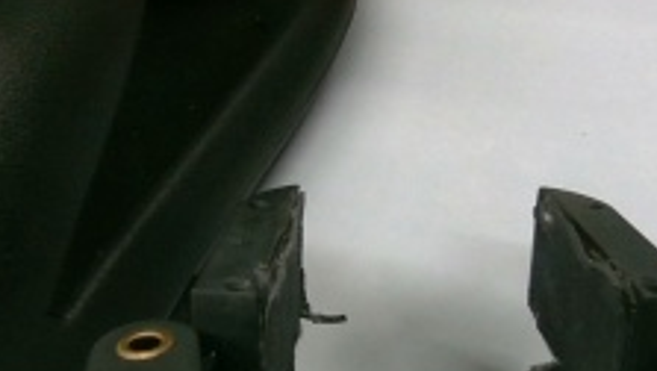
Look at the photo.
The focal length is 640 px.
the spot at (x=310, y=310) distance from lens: 12.9 centimetres.
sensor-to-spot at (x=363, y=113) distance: 16.5 centimetres.
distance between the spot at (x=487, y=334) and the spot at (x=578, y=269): 4.4 centimetres.
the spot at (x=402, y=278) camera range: 13.2 centimetres.
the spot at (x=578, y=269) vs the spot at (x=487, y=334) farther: The spot at (x=487, y=334).
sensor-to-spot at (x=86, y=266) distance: 11.4 centimetres.
